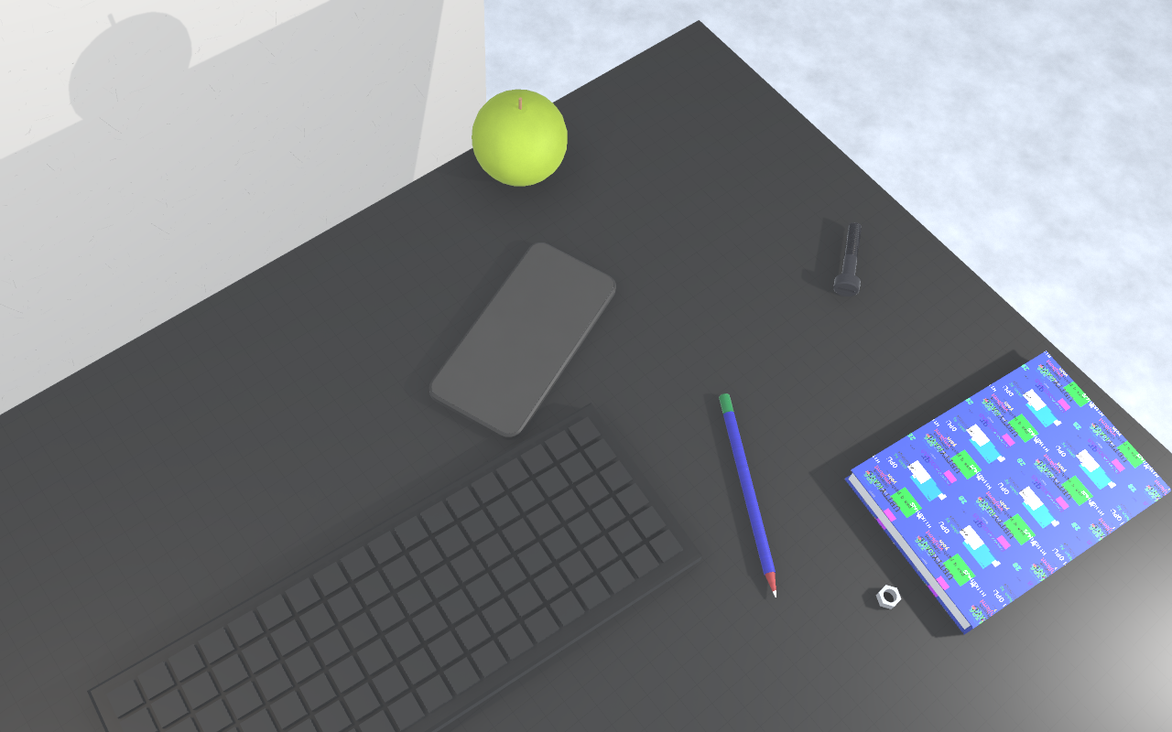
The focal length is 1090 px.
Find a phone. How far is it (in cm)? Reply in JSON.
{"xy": [523, 340], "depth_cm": 77.5}
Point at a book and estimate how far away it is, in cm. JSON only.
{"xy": [1005, 489], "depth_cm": 73.6}
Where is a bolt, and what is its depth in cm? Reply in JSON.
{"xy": [848, 276], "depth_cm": 80.6}
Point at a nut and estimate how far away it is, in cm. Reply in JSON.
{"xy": [893, 592], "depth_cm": 71.0}
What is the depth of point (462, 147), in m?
1.477
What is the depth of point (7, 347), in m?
1.190
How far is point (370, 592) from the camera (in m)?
0.674
